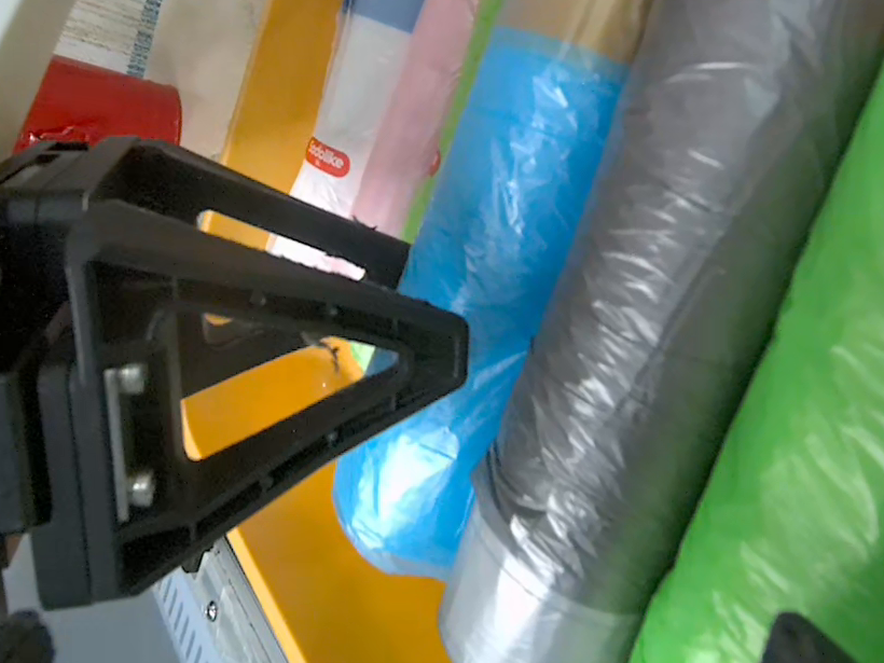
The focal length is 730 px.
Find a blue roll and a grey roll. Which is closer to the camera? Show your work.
Blue roll: pixel (542, 102), depth ≈ 16.5 cm
Grey roll: pixel (779, 13), depth ≈ 12.4 cm
Depths: 12.4 < 16.5
Closer: grey roll
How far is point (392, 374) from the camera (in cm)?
15.3
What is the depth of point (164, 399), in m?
0.131
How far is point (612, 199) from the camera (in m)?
0.144
